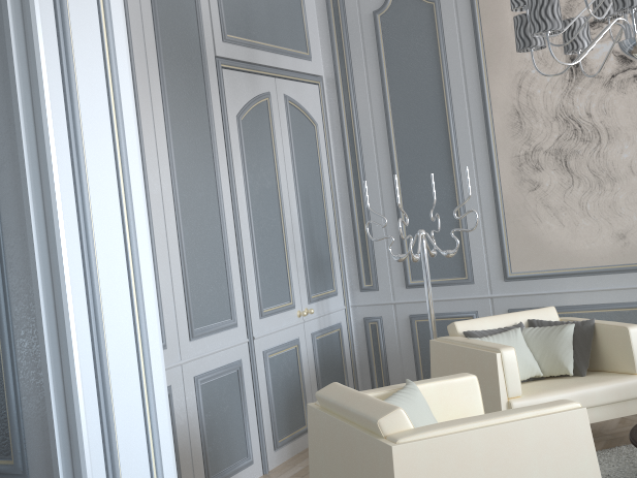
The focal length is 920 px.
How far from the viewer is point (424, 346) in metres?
5.42

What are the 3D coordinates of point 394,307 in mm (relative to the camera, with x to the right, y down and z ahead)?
(453, 404, 5494)

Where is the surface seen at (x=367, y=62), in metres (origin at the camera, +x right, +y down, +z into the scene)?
(0.29, -1.06, 5.45)

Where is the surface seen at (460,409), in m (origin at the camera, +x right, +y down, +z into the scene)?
(0.54, 0.64, 3.51)

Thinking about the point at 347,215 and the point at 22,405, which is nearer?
the point at 22,405

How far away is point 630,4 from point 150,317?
1940 mm

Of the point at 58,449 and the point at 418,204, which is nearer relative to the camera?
the point at 58,449

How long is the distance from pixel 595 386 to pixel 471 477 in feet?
5.32

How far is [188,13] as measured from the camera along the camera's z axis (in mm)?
4287

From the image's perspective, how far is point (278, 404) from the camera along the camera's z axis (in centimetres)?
471

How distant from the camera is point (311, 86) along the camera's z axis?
5.42 meters

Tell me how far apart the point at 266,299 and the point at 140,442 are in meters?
2.64

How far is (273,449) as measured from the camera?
4626mm

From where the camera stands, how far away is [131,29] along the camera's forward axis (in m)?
3.88

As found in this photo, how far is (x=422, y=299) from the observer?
213 inches

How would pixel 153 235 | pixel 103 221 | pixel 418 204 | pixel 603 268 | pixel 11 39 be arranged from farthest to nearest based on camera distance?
1. pixel 418 204
2. pixel 603 268
3. pixel 153 235
4. pixel 103 221
5. pixel 11 39

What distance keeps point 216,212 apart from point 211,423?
981 mm

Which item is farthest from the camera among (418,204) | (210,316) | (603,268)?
(418,204)

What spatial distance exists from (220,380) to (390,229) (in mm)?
1657

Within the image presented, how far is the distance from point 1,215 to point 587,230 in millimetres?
3699

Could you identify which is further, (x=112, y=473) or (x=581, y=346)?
(x=581, y=346)

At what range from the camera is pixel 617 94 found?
4851 millimetres

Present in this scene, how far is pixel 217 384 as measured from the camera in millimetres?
4227
